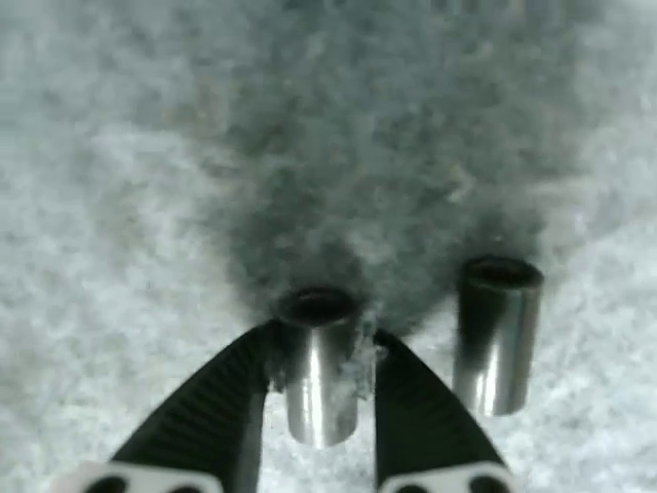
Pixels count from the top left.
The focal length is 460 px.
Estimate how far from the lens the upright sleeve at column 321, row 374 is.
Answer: Approximately 4 inches
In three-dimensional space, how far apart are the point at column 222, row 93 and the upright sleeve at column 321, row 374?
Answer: Approximately 2 inches
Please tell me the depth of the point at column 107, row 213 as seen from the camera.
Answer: Approximately 3 inches
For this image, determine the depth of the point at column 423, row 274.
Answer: Approximately 3 inches
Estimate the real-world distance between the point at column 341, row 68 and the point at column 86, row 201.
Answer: Approximately 2 inches
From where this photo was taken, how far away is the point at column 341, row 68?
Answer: Approximately 3 inches
